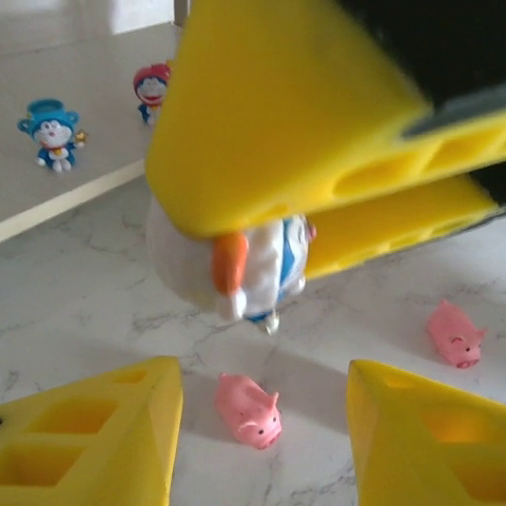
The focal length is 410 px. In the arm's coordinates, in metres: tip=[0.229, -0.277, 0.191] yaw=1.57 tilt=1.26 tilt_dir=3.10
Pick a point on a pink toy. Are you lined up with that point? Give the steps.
Pink toy: pixel (248, 409)
Where the gripper would land if lowered vertically: (266, 379)
Gap right in the image ≈ 0.008 m (as if seen from straight overhead; perspective puts the point's pixel left of the landing spot)
Gap up in the image ≈ 0.052 m (as if seen from straight overhead; perspective puts the point's pixel below the landing spot)
Image right, in the arm's axes = (cos(yaw), sin(yaw)) = (cos(1.57), sin(1.57)) = (0.001, 1.000)
Image up, in the arm's axes = (-sin(yaw), cos(yaw)) = (-1.000, 0.001)
Move = gap right · image right + gap up · image up = 0.008 · (0.001, 1.000) + 0.052 · (-1.000, 0.001) = (-0.052, 0.008) m
Target = tip + move = (0.229, -0.277) + (-0.052, 0.008) = (0.177, -0.269) m
Length of the move = √((-0.052)² + 0.008²) = 0.053 m
Lined up (within 0.02 m)? 0.053 ≥ 0.02, so no
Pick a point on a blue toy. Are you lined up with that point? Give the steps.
Blue toy: pixel (54, 131)
Where the gripper would land if lowered vertically: (266, 379)
Gap right in the image ≈ -0.137 m
Gap up in the image ≈ 0.200 m
Image right, in the arm's axes = (cos(yaw), sin(yaw)) = (cos(1.57), sin(1.57)) = (0.001, 1.000)
Image up, in the arm's axes = (-sin(yaw), cos(yaw)) = (-1.000, 0.001)
Move = gap right · image right + gap up · image up = -0.137 · (0.001, 1.000) + 0.200 · (-1.000, 0.001) = (-0.200, -0.137) m
Target = tip + move = (0.229, -0.277) + (-0.200, -0.137) = (0.029, -0.414) m
Length of the move = √((-0.200)² + (-0.137)²) = 0.242 m
Lined up (within 0.02 m)? 0.242 ≥ 0.02, so no
